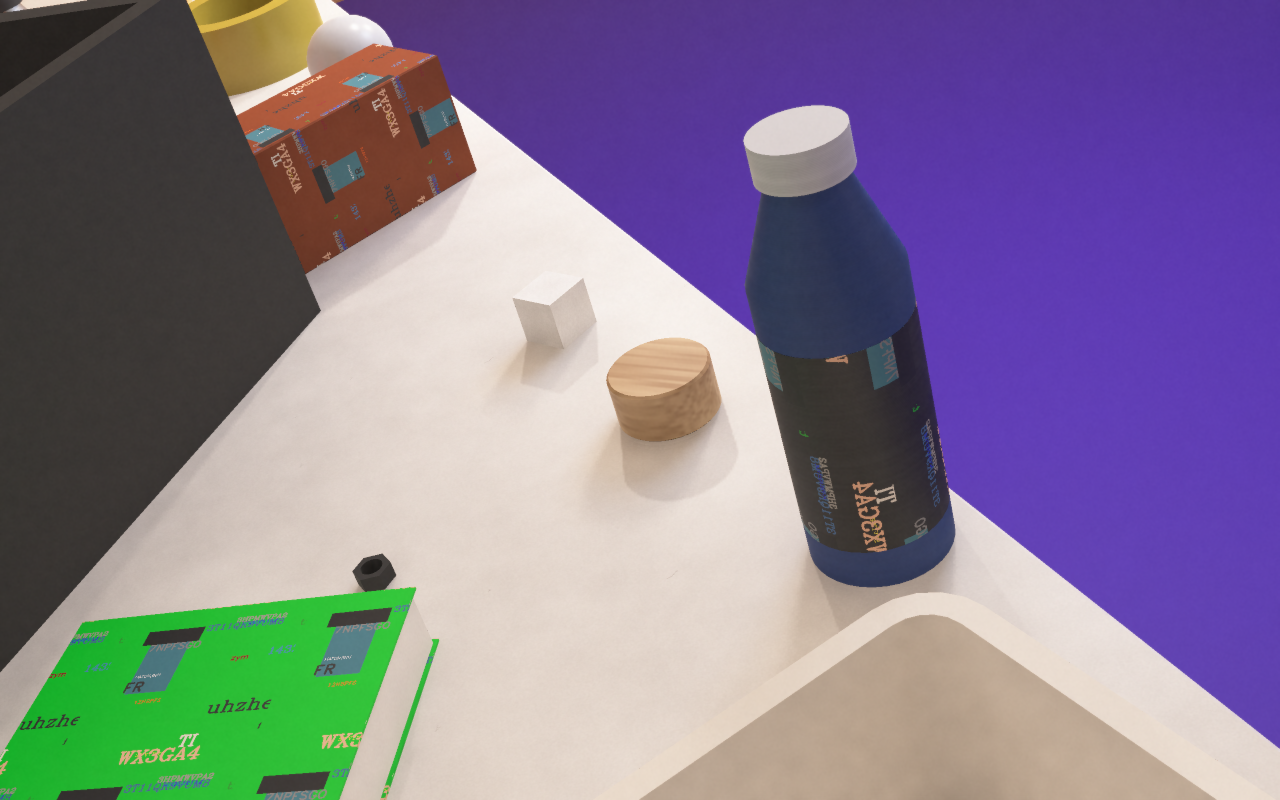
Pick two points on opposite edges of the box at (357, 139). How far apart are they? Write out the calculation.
Physical size ≈ 9.1 cm
Opposite edges: (322, 71), (398, 217)
Apparent size = √((398 − 322)² + (217 − 71)²) = 165 px
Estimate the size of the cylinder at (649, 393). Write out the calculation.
Physical size ≈ 4.1 cm
Opposite edges: (613, 405), (714, 373)
Apparent size = √((714 − 613)² + (405 − 373)²) = 106 px
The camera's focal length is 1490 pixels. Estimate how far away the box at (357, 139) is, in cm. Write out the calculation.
Depth = focal length × physical size / apparent size = 1490 × 9.1 / 165 = 82.2 cm
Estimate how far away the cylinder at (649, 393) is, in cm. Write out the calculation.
Depth = focal length × physical size / apparent size = 1490 × 4.1 / 106 = 57.6 cm
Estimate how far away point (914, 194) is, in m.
2.01
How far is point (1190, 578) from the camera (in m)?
1.31
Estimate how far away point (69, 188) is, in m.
0.59
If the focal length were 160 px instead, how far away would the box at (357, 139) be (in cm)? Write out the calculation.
Depth = focal length × physical size / apparent size = 160 × 9.1 / 165 = 8.8 cm
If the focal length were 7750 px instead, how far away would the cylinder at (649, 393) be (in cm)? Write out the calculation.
Depth = focal length × physical size / apparent size = 7750 × 4.1 / 106 = 299.8 cm
